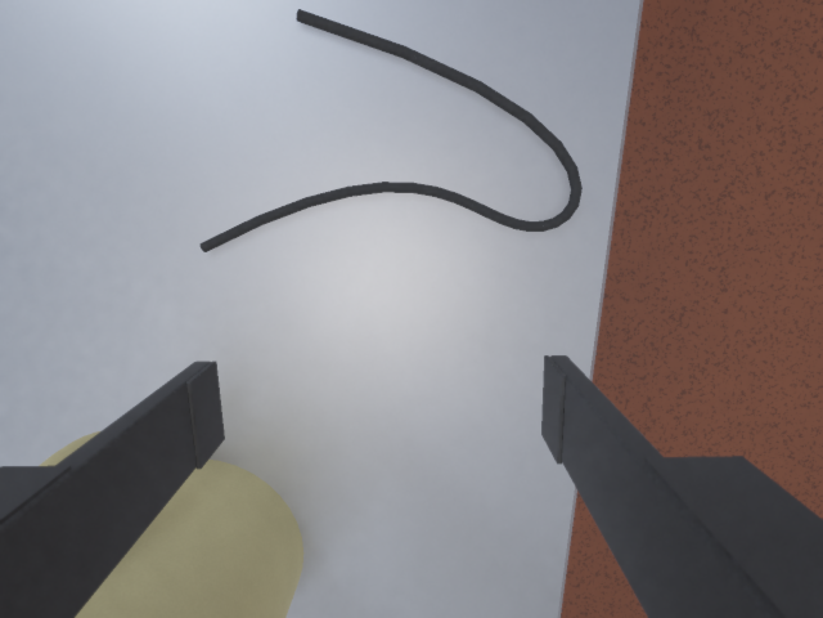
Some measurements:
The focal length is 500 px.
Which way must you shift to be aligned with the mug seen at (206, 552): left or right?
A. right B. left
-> B.
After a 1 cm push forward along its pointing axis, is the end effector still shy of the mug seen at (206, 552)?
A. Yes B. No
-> A.
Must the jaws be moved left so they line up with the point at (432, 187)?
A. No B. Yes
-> A.
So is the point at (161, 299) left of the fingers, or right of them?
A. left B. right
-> A.
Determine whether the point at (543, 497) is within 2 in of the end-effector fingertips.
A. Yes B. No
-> B.
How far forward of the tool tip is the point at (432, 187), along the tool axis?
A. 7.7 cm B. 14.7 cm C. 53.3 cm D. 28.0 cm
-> A.
